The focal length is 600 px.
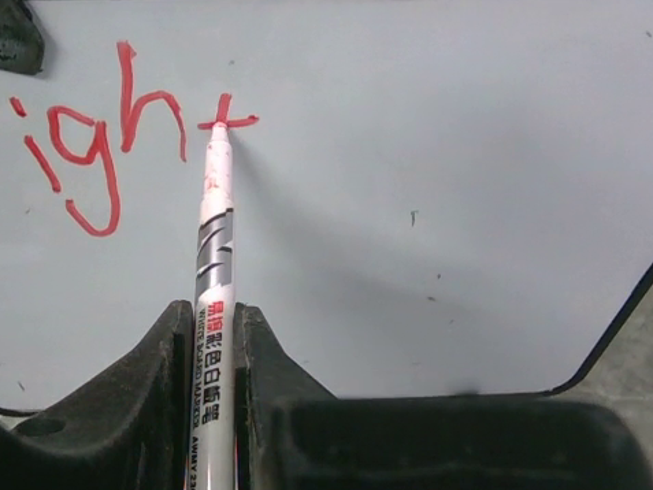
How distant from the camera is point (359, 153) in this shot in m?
0.194

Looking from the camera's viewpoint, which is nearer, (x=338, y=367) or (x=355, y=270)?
(x=355, y=270)

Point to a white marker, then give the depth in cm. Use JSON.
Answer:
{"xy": [214, 242], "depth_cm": 15.4}

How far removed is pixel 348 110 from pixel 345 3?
3.3cm

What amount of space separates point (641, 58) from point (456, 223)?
0.074m

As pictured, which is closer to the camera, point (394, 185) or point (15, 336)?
point (394, 185)

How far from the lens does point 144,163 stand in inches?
7.21

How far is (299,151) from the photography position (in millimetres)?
190

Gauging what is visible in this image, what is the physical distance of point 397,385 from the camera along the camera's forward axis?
29.4 centimetres

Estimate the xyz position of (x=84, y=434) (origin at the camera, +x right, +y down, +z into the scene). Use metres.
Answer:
(-0.030, 0.024, 0.070)

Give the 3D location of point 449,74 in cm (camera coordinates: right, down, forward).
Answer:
(3.5, -4.9, 17.9)

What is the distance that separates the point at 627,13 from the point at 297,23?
9.1 centimetres

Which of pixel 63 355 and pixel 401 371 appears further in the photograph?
pixel 401 371

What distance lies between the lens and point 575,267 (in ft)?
0.820

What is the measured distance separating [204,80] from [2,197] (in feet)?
0.265

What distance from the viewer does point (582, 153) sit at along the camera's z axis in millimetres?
208

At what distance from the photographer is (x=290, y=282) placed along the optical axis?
232 millimetres

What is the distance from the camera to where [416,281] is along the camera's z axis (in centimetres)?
24.3
